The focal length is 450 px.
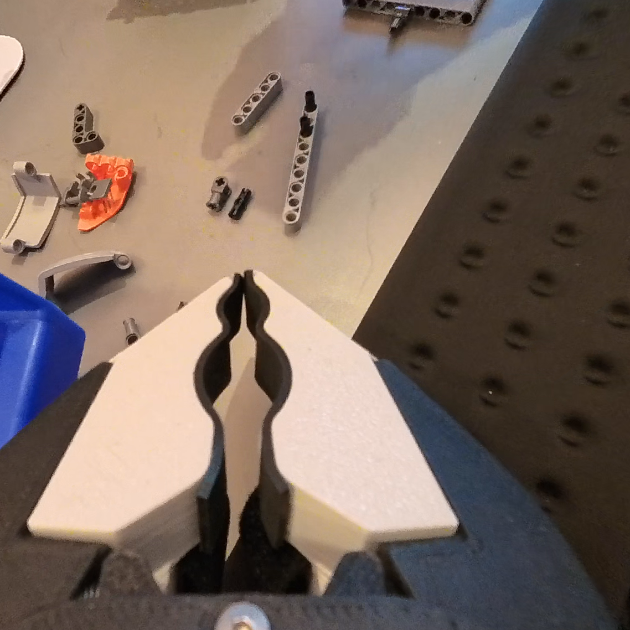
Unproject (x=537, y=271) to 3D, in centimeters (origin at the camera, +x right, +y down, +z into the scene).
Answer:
(7.4, -1.5, 16.9)

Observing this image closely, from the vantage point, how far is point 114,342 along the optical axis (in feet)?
0.62

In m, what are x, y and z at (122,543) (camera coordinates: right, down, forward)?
(-0.027, 0.032, 0.058)

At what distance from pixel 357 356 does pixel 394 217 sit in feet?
0.40

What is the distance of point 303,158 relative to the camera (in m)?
0.21

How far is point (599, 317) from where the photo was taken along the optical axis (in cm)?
16.1

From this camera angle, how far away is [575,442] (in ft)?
0.48

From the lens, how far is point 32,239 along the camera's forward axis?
21.0 centimetres

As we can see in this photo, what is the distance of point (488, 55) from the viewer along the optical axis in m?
0.24

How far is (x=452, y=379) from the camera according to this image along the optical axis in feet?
0.51

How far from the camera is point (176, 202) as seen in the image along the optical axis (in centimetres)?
21.8

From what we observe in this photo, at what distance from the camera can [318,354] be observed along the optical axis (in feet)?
0.32

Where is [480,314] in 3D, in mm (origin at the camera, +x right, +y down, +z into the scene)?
(54, 0, 164)
